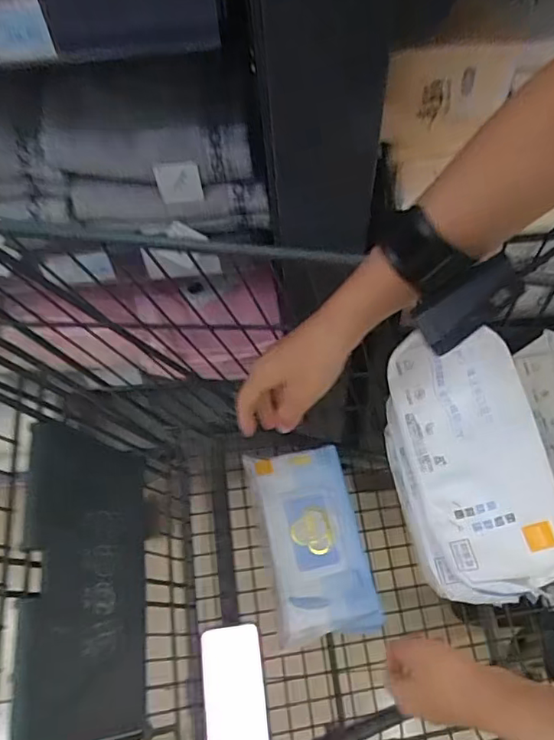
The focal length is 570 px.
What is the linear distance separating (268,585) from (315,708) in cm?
14.8

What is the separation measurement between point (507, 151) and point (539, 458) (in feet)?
0.743

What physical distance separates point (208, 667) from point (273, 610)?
98 mm

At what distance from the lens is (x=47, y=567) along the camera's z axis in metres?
0.464

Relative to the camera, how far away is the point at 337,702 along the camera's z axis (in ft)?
2.002

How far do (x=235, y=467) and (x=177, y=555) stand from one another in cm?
14.0

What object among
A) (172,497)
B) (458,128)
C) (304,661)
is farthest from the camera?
(172,497)

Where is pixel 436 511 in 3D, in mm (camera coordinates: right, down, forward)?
(129, 118, 435)

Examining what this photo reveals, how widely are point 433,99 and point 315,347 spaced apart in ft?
0.754

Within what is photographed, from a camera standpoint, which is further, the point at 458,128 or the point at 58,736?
the point at 458,128

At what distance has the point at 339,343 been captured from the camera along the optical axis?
41.8cm

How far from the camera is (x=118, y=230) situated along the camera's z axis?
602mm

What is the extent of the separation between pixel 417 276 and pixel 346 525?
33.0cm

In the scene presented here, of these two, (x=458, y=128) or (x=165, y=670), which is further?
(x=165, y=670)

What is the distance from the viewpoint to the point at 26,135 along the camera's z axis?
539 mm

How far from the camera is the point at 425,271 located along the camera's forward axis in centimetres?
37.6

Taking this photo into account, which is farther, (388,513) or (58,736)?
(388,513)

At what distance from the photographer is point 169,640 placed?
60.1 centimetres

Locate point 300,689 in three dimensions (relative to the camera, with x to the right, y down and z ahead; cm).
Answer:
(3.0, 37.5, 61.7)

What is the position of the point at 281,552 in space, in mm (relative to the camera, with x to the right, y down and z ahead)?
(8, 205, 595)

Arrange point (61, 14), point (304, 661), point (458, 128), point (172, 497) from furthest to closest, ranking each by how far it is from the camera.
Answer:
point (172, 497) → point (304, 661) → point (458, 128) → point (61, 14)

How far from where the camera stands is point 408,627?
0.637m

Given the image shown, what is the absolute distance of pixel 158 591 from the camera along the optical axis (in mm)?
617
